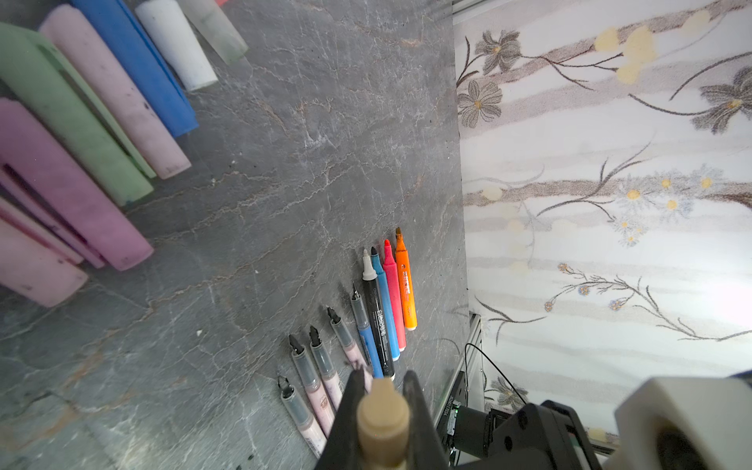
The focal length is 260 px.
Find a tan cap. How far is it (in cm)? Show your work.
Pixel: (382, 407)
Opposite edges: (357, 423), (409, 423)
Size in the image = 409 - 357 = 52 px
Physical size: about 1.2 cm
Depth = focal length * physical size / size in the image = 260 * 1.2 / 52 = 6.0 cm
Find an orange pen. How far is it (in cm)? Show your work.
Pixel: (403, 261)
Opposite edges: (398, 227), (411, 329)
Size in the image = sqrt((411 - 398)^2 + (329 - 227)^2) = 103 px
Physical size: about 11.9 cm
Depth = focal length * physical size / size in the image = 260 * 11.9 / 103 = 30.0 cm
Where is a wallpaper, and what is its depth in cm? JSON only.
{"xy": [604, 92], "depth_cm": 51.7}
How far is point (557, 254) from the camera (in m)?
0.612
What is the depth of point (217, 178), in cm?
14.1
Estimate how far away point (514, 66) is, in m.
0.583
